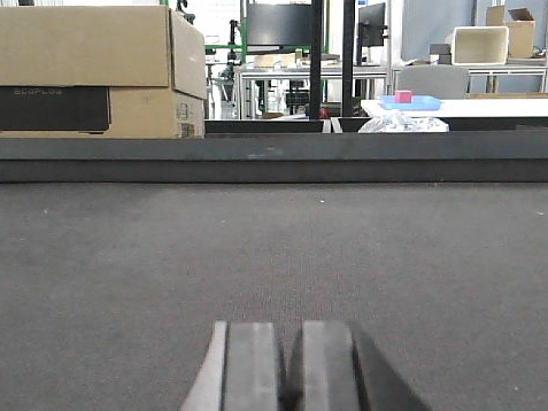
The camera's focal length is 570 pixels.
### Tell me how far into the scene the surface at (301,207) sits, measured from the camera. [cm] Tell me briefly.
The surface at (301,207) lies at roughly 81.3 centimeters from the camera.

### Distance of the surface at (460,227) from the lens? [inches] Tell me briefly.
Looking through the camera, the surface at (460,227) is about 28.1 inches away.

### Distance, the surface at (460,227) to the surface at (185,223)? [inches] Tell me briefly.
The surface at (460,227) and the surface at (185,223) sit about 14.1 inches from each other.

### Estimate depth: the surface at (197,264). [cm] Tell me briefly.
In this image, the depth of the surface at (197,264) is roughly 62.2 centimeters.

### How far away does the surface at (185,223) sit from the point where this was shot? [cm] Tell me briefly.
In this image, the depth of the surface at (185,223) is roughly 76.0 centimeters.

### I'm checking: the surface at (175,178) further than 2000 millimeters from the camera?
no

